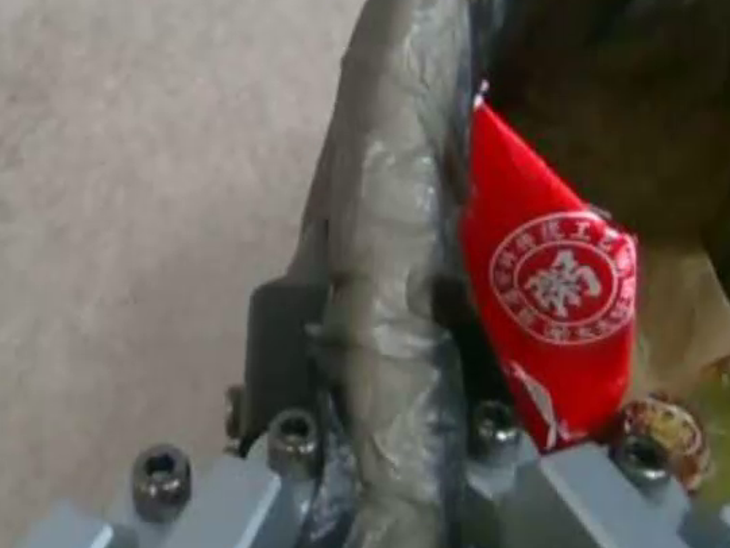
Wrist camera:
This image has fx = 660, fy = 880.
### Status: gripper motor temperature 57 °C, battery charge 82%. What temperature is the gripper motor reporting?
The gripper motor is reporting 57 °C.

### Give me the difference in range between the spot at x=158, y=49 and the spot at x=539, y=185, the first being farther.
18.5 cm

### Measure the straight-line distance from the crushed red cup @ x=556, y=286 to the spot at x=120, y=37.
28.5 cm

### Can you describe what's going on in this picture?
A gripper with grey parts is at the bottom of the view, close to the wrinkled edge of a dark, shiny plastic bag. To the right of that edge is a bright red item with white Chinese characters, along with some brownish and yellow-green material. A plain beige surface fills the left side.

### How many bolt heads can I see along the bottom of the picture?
Four bolt heads

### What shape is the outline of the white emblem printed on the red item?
Circular

